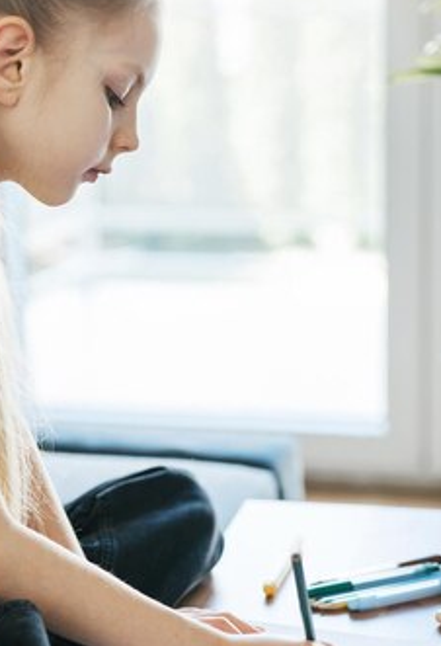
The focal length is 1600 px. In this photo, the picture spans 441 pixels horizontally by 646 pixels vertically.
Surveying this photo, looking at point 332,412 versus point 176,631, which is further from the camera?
point 332,412

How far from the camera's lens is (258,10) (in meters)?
3.33

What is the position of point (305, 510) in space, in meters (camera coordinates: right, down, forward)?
(0.09, 0.19, 1.64)

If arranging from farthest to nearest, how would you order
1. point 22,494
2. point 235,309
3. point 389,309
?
point 235,309 → point 389,309 → point 22,494

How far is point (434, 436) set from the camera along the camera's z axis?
3163mm

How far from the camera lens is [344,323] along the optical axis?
356cm

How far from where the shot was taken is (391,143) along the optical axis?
3.08 metres

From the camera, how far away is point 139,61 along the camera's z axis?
146 centimetres

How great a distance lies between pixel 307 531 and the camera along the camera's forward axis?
5.17ft

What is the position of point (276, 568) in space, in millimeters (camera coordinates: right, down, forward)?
(52, 228, 1480)

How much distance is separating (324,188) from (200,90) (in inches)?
13.3

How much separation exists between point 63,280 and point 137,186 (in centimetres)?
31

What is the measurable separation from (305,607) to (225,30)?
89.3 inches

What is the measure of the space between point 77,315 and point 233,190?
505 mm

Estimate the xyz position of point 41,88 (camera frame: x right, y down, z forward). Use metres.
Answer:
(-0.16, -0.21, 1.43)

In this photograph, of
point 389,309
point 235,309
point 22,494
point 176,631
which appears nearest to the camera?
point 176,631

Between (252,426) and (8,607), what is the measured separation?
7.02ft

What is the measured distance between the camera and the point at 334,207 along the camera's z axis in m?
3.41

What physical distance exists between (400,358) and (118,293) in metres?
0.83

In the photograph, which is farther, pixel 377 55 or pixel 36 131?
pixel 377 55

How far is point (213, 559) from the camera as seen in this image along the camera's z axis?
1507mm

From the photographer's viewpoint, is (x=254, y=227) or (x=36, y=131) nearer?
(x=36, y=131)

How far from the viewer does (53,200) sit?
151 cm
